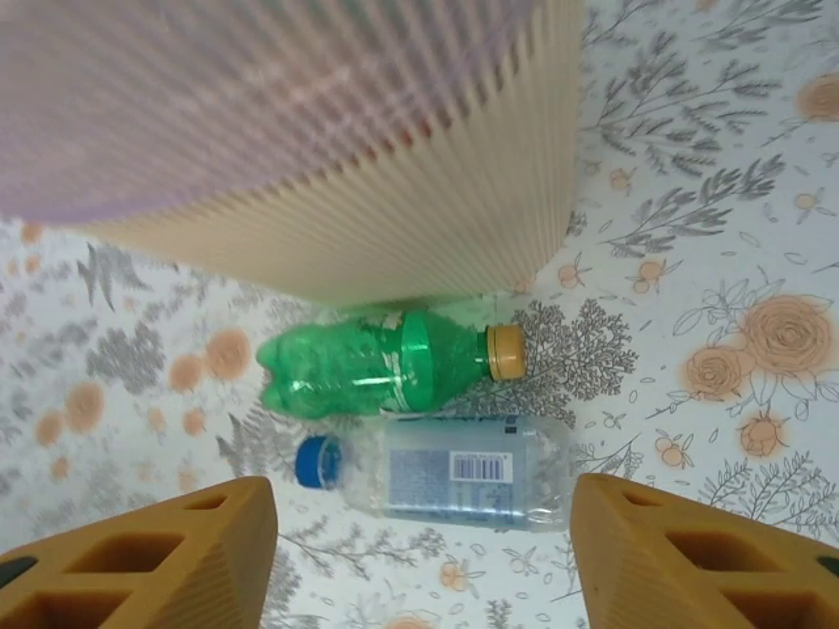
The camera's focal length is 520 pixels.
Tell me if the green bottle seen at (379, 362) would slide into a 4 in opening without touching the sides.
yes
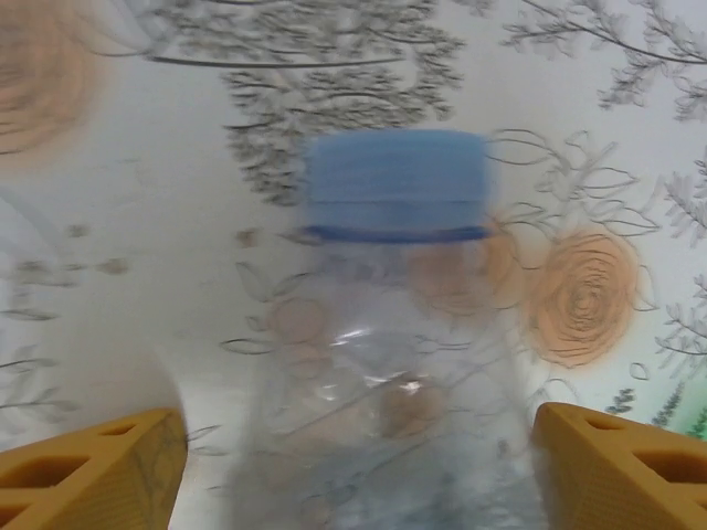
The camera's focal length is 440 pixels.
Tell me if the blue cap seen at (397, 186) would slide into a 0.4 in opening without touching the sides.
no
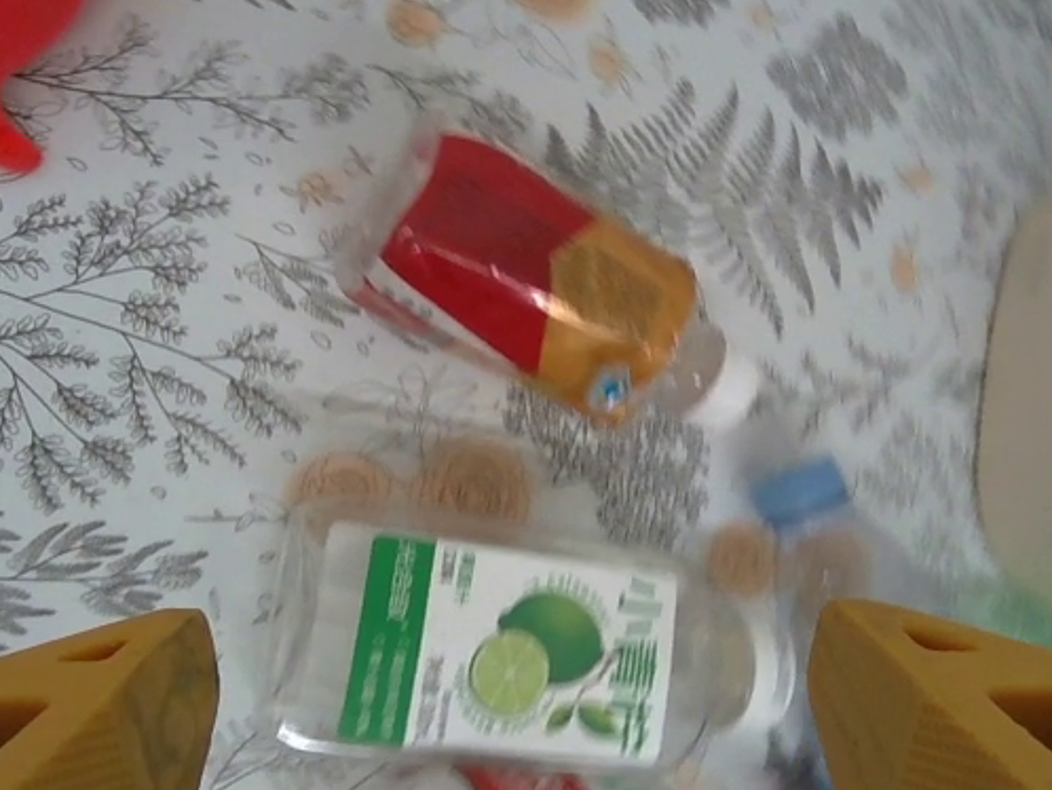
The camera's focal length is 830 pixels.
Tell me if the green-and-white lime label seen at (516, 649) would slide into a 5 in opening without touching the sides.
yes
